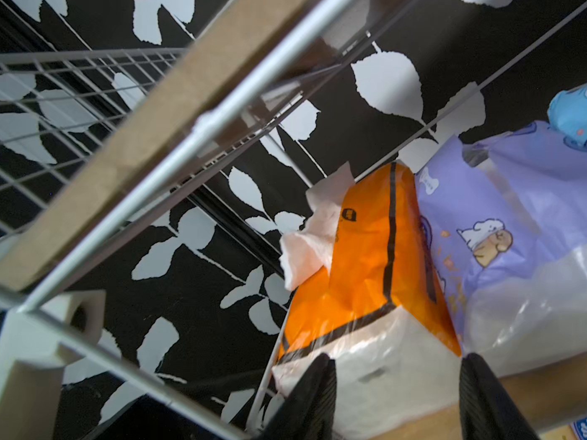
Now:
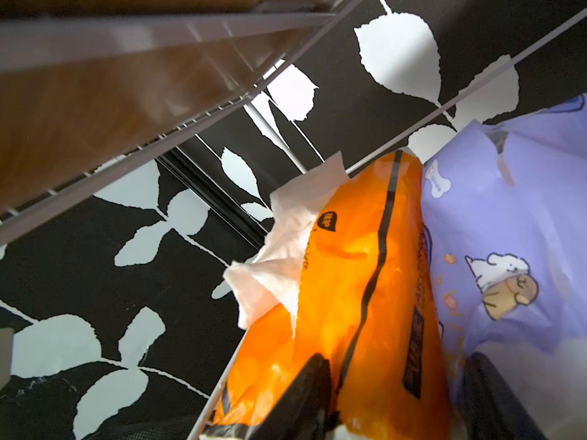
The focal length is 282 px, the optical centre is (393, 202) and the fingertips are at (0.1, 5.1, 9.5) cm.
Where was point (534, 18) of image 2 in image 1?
[492, 55]
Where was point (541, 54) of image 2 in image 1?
[499, 80]
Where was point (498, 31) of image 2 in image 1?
[466, 65]
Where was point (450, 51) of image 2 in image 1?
[430, 81]
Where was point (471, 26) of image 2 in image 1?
[445, 62]
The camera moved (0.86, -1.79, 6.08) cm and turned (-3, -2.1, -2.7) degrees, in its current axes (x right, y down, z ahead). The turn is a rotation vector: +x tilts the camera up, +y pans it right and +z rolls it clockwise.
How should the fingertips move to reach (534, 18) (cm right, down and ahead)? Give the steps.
In image 1: (492, 55)
Lens distortion: small
With the camera's turn undone = (492, 55) rotated by (3, 2.1, 2.7) degrees = (514, 39)
Shift in y = 39 - 18 = 21 px
Pixels from centre = 39 - 202 = -163 px
Depth = (focal length * move down - pixels from centre * move ahead) / shift = (282 * (-1.79) - (-163) * 6.08) / 21 = (-504.78 - (-991.04)) / 21 = 486.26 / 21 = 23.2 cm
Right of the camera ≈ 11.7 cm
Down from the camera ≈ -14.3 cm
From the fingertips = (right, down, depth) - fingertips = (11.7, -14.3, 23.2) - (0.1, 5.1, 9.5) = (11.6, -19.4, 13.7) cm
Would the fingertips close on that exact spot? no
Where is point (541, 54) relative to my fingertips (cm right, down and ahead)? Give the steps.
In image 1: (499, 80)
Lens distortion: small
With the camera's turn undone = (499, 80) rotated by (3, 2.1, 2.7) degrees = (520, 66)
Shift in x = 520 - 541 = -21 px
Pixels from centre = 520 - 393 = 127 px
Depth = (focal length * move right - pixels from centre * move ahead) / shift = (282 * 0.86 - 127 * 6.08) / (-21) = (242.52 - 772.16) / (-21) = -529.64 / (-21) = 25.2 cm
Right of the camera ≈ 13.3 cm
Down from the camera ≈ -12.4 cm
From the fingertips = (right, down, depth) - fingertips = (13.3, -12.4, 25.2) - (0.1, 5.1, 9.5) = (13.2, -17.5, 15.7) cm
Would the fingertips close on that exact spot? no
